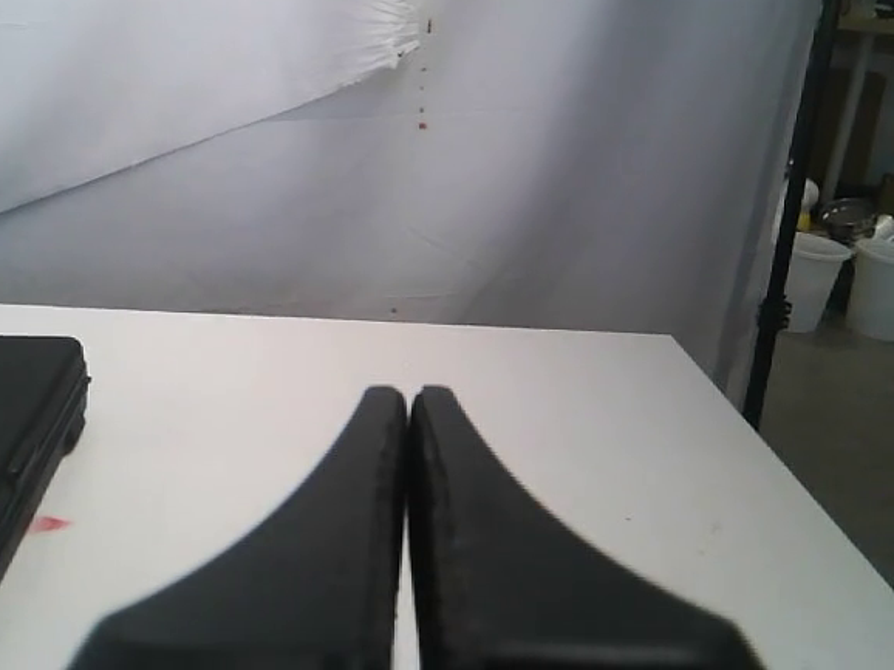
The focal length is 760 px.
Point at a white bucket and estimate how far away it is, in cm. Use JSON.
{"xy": [817, 260], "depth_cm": 268.8}
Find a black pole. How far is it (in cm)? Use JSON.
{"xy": [775, 307], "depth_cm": 102.9}
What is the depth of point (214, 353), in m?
0.65
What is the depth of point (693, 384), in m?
0.68
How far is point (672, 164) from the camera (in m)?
1.03
